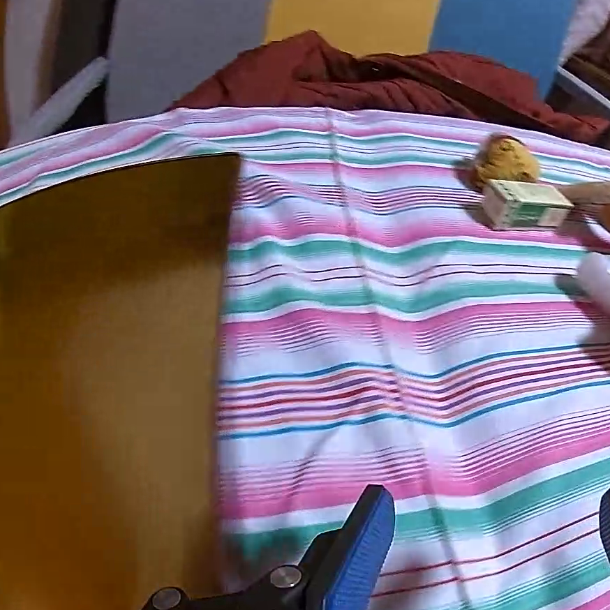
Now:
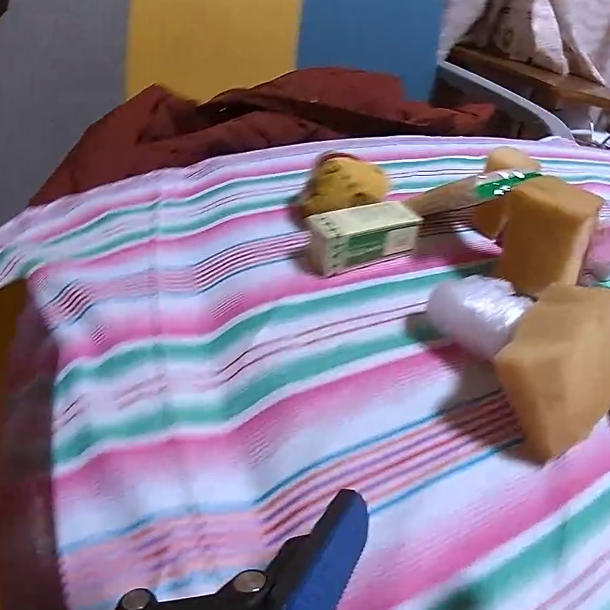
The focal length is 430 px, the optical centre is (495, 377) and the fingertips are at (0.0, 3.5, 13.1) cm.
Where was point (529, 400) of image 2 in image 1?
out of view
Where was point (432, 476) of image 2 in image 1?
[576, 384]
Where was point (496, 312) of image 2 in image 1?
out of view
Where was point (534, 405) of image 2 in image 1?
out of view
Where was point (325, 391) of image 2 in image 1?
[497, 309]
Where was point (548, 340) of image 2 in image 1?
out of view
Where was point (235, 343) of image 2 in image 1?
[420, 259]
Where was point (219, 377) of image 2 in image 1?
[406, 281]
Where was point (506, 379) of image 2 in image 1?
out of view
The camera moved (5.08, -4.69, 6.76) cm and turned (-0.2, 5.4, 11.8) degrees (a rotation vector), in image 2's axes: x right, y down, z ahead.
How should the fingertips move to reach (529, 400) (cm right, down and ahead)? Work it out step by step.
In image 1: out of view, so can't triangulate
Depth by eye ≈ 18.4 cm
Right of the camera = (x − centre x) × depth / focal length = (529 − 495) × 18.4 / 430 = 1.5 cm
Down from the camera = (y − centre y) × depth / focal length = (400 − 377) × 18.4 / 430 = 1.0 cm
Offset = (right, down, depth) − fingertips = (1.5, 1.0, 18.4) − (0.0, 3.5, 13.1) = (1.5, -2.5, 5.3) cm
Between the fingers? no
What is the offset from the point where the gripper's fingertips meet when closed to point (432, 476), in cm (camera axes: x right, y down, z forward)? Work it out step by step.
In image 1: (576, 384)
Lens distortion: small
With the camera's turn undone = (576, 384) rotated by (0.2, -5.4, -11.8) degrees = (534, 370)
Shift in y = 370 − 476 = -106 px
Pixels from centre = 370 − 377 = -7 px
Depth = (focal length × move down − pixels from centre × move ahead) / shift = (430 × (-4.69) − (-7) × 6.76) / (-106) = (-2016.7 − (-47.32)) / (-106) = -1969.38 / (-106) = 18.6 cm
Right of the camera = (x − centre x) × depth / focal length = (432 − 495) × 18.6 / 430 = -2.7 cm
Down from the camera = (y − centre y) × depth / focal length = (476 − 377) × 18.6 / 430 = 4.3 cm
Offset = (right, down, depth) − fingertips = (-2.7, 4.3, 18.6) − (0.0, 3.5, 13.1) = (-2.7, 0.8, 5.5) cm
Between the fingers? no
